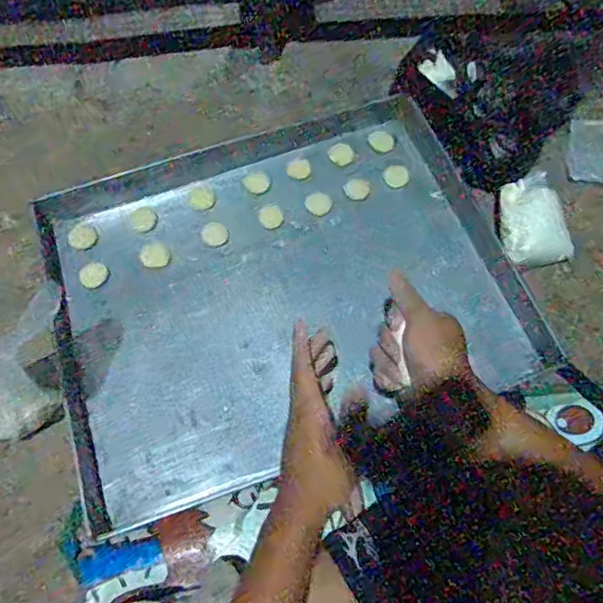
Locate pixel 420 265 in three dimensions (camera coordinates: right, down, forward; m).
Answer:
(0.149, -0.044, 0.698)

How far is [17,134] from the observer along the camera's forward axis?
2.738 ft

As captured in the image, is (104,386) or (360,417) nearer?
(360,417)

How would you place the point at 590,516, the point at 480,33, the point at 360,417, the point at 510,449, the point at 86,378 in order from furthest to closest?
the point at 480,33, the point at 86,378, the point at 360,417, the point at 510,449, the point at 590,516

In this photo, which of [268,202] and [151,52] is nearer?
[268,202]

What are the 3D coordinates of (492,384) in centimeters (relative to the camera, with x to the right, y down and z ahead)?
(22.3, 9.6, 65.4)

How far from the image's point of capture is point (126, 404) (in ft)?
2.05

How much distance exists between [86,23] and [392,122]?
0.49 m

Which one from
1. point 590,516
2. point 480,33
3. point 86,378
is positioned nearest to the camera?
point 590,516

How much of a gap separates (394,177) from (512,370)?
29.2cm

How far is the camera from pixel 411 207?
28.78 inches

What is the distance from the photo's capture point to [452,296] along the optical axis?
2.240 feet

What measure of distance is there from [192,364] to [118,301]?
0.413 feet

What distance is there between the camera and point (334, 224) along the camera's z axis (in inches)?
28.67

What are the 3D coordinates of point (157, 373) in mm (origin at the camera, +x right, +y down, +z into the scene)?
(-166, 83, 645)

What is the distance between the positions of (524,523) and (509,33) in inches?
22.59

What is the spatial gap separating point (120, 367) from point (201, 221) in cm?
21.0

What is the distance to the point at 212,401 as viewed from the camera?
24.86 inches

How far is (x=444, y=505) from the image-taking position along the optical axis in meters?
0.47

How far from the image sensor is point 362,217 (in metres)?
0.73

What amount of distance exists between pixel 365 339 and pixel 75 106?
0.58 meters

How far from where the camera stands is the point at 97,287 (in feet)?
2.26

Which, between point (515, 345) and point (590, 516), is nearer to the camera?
point (590, 516)
